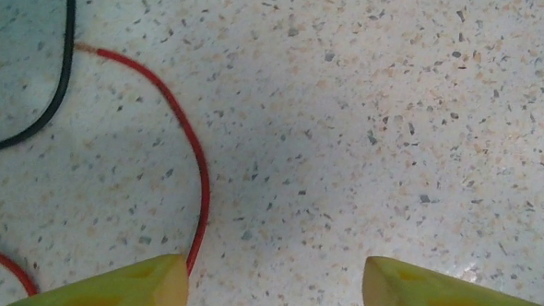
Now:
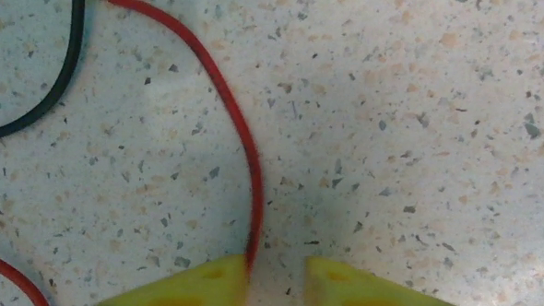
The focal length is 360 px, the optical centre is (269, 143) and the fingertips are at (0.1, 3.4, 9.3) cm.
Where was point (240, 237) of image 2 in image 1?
[189, 218]
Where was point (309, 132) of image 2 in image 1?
[235, 143]
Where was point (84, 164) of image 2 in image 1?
[67, 170]
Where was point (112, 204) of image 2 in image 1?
[89, 199]
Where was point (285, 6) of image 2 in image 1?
[218, 60]
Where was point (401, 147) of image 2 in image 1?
[295, 151]
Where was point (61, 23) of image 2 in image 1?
[52, 65]
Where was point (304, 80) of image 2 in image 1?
[232, 108]
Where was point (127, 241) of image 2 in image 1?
[101, 228]
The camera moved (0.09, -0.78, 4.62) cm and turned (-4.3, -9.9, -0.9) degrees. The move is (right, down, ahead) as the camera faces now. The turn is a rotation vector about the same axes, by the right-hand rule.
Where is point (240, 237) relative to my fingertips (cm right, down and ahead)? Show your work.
Same point in image 1: (189, 218)
Lens distortion: small
Corrected for the turn = (189, 218) rotated by (4.3, 9.9, 0.9) degrees = (252, 188)
Disparity in y = 188 - 237 = -49 px
Pixels from centre = 188 - 143 = 45 px
Depth = (focal length · move down - pixels from centre · move ahead) / disparity = (360 · (-0.78) - 45 · 4.62) / (-49) = (-280.8 - 207.9) / (-49) = -488.7 / (-49) = 10.0 cm
Right of the camera = (x - centre x) · depth / focal length = (240 - 269) · 10.0 / 360 = -0.8 cm
Down from the camera = (y - centre y) · depth / focal length = (237 - 143) · 10.0 / 360 = 2.6 cm
From the fingertips = (right, down, depth) - fingertips = (-0.8, 2.6, 10.0) - (0.1, 3.4, 9.3) = (-0.9, -0.8, 0.7) cm
If I closed now, would that point be between the fingertips? maybe
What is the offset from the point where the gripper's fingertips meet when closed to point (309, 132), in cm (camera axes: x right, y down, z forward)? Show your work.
Same point in image 1: (235, 143)
Lens distortion: small
Corrected for the turn = (235, 143) rotated by (4.3, 9.9, 0.9) degrees = (298, 116)
Disparity in y = 116 - 132 = -16 px
Pixels from centre = 116 - 143 = -27 px
Depth = (focal length · move down - pixels from centre · move ahead) / disparity = (360 · (-0.78) - (-27) · 4.62) / (-16) = (-280.8 - (-124.74)) / (-16) = -156.06 / (-16) = 9.8 cm
Right of the camera = (x - centre x) · depth / focal length = (309 - 269) · 9.8 / 360 = 1.1 cm
Down from the camera = (y - centre y) · depth / focal length = (132 - 143) · 9.8 / 360 = -0.3 cm
From the fingertips = (right, down, depth) - fingertips = (1.1, -0.3, 9.8) - (0.1, 3.4, 9.3) = (1.0, -3.7, 0.5) cm
If I closed now, would that point be between the fingertips? no
